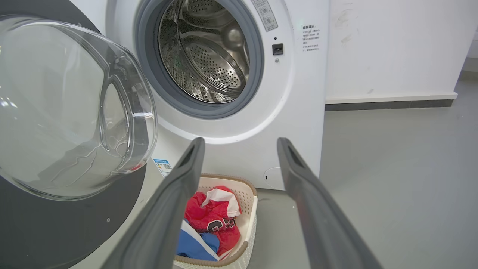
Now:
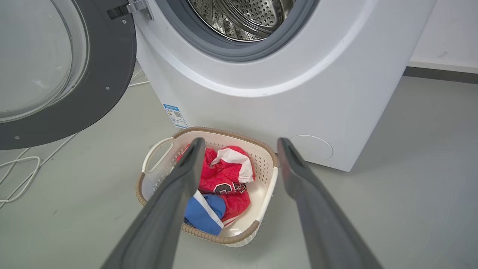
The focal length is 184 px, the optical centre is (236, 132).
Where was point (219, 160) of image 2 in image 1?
[209, 201]
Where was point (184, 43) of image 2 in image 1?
[172, 109]
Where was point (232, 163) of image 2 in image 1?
[220, 201]
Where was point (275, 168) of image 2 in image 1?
[255, 197]
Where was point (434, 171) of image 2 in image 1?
[384, 181]
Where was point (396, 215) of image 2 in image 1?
[362, 222]
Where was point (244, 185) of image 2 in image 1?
[233, 221]
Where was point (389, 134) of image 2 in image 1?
[344, 157]
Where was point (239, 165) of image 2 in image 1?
[226, 202]
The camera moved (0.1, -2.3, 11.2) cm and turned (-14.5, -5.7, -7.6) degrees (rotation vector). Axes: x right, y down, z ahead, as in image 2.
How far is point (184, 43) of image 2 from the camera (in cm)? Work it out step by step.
Match in image 1: (172, 109)
Lens distortion: small
Without the rotation = (172, 109) rotated by (14.5, 5.7, 7.6) degrees = (195, 53)
Shift in x = 195 - 184 = 11 px
Pixels from centre = 195 - 236 = -41 px
Depth = (focal length * move right - pixels from centre * move ahead) / shift = (184 * 0.1 - (-41) * 11.2) / 11 = (18.4 - (-459.2)) / 11 = 477.6 / 11 = 43.4 cm
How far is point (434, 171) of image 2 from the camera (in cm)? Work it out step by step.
Match in image 1: (384, 181)
Lens distortion: too large to triangulate
Depth: about 48.0 cm
